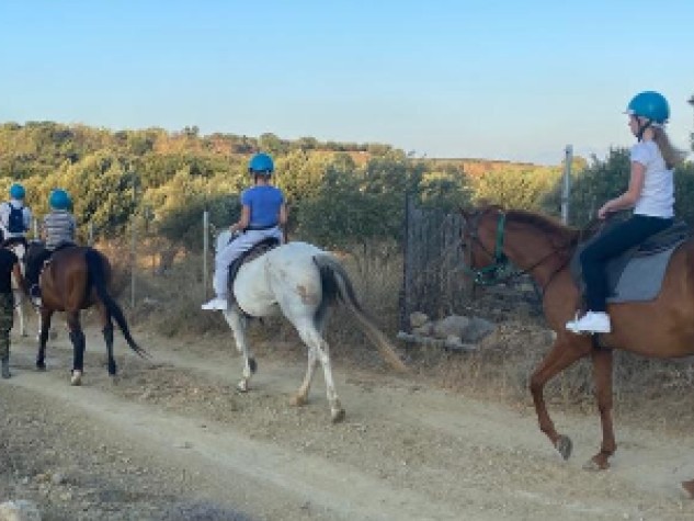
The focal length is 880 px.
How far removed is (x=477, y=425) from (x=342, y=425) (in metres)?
1.41

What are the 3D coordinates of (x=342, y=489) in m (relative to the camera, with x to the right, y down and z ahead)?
(-0.04, 1.84, 7.08)

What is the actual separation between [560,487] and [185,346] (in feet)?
29.6

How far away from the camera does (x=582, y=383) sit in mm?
9946

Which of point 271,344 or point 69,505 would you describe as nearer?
point 69,505

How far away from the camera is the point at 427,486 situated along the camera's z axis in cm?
715

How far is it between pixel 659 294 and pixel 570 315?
2.76 ft

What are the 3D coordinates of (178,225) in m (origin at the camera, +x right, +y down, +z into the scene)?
(-5.33, -1.11, 27.59)

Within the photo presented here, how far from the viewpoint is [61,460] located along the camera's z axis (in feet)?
24.9

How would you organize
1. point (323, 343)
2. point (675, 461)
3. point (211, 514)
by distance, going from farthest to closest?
point (323, 343) > point (675, 461) > point (211, 514)

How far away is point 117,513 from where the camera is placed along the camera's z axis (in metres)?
6.04

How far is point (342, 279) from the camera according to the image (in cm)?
984

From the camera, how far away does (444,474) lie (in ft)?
24.6

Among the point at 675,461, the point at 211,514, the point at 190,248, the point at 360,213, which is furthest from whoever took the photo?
the point at 190,248

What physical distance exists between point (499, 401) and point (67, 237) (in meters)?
6.65

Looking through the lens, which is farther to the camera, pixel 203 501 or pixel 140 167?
pixel 140 167

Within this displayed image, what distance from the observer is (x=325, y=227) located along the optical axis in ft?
63.3

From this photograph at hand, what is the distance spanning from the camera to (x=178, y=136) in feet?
253

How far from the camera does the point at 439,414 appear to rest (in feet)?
31.9

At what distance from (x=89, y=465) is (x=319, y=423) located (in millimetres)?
2531

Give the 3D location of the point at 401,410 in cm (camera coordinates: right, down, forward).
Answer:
(61, 168, 986)

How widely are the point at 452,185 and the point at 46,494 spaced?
17.1m

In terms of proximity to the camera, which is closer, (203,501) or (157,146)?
(203,501)
